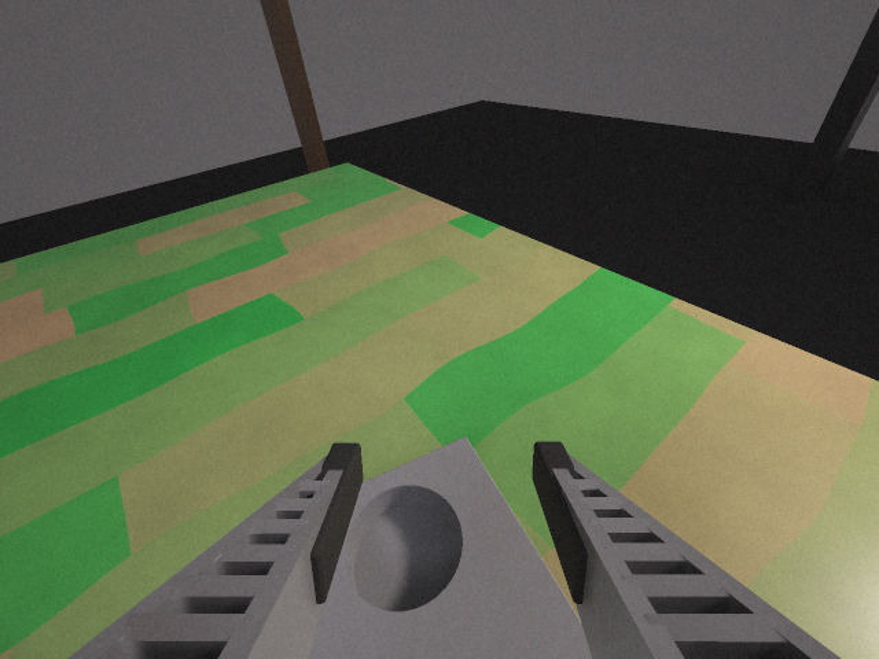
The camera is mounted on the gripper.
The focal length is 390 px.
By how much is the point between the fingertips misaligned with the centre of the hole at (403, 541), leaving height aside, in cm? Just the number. 2.6
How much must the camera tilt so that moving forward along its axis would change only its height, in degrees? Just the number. 51
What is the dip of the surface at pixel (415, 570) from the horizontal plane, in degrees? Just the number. 0
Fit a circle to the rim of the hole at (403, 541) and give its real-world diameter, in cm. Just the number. 4.8
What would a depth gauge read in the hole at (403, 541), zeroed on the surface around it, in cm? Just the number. 1.8
